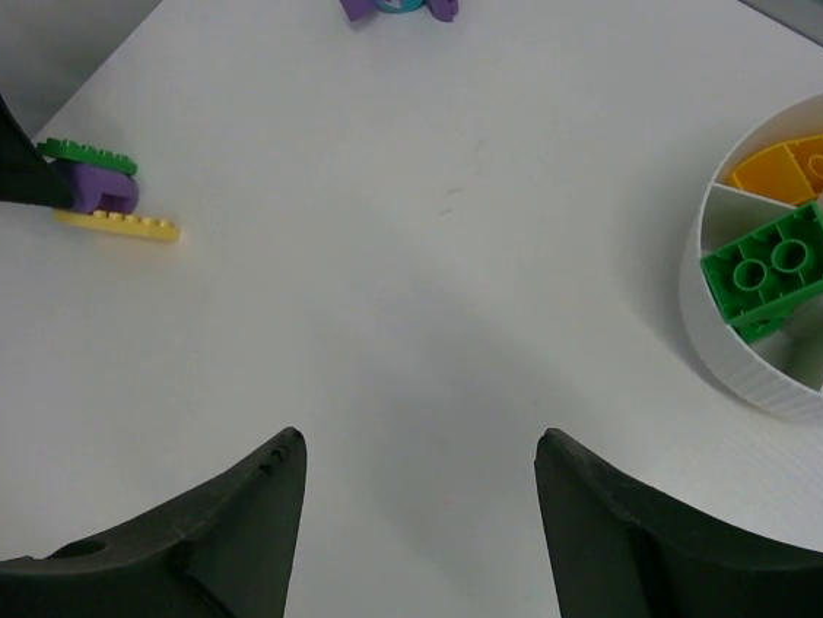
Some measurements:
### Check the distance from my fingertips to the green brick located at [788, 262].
roughly 17.8 centimeters

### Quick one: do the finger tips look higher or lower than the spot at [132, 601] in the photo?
higher

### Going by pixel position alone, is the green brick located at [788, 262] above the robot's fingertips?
yes

